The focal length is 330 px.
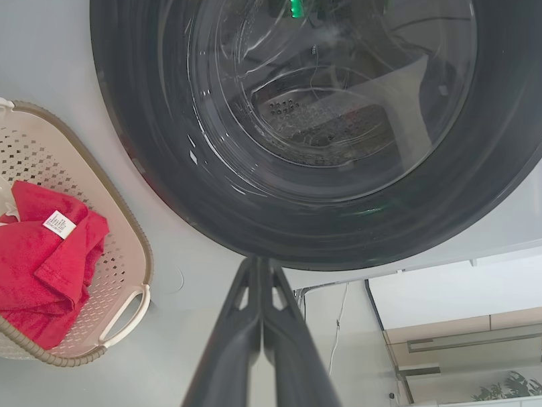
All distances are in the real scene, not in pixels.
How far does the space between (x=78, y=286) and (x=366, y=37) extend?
0.436 meters

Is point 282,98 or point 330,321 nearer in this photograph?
point 282,98

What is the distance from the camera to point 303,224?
376 mm

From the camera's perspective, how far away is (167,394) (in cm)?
59.4

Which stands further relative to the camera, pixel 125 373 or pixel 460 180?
pixel 125 373

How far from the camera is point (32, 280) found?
0.345 m

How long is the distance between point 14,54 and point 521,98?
0.521m

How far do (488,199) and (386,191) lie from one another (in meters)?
0.093

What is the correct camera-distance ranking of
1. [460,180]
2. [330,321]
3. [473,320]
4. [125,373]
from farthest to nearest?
1. [473,320]
2. [330,321]
3. [125,373]
4. [460,180]

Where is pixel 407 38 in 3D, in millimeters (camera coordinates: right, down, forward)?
(137, -164, 346)

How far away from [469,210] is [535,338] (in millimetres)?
4100

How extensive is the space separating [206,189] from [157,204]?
123 mm

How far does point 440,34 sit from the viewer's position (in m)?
0.331

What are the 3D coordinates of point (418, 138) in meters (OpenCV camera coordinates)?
(0.159, -0.069, 0.366)

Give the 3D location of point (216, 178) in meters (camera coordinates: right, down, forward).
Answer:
(-0.062, -0.027, 0.382)

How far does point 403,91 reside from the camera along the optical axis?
14.29 inches

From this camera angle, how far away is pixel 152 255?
0.468 meters

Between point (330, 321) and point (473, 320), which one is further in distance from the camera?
point (473, 320)

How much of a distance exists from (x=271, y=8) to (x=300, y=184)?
0.650ft

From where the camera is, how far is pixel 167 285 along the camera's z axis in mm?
556

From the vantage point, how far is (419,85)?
1.159 ft

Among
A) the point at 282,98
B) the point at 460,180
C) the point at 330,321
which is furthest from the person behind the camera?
the point at 330,321

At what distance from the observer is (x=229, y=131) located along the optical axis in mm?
415
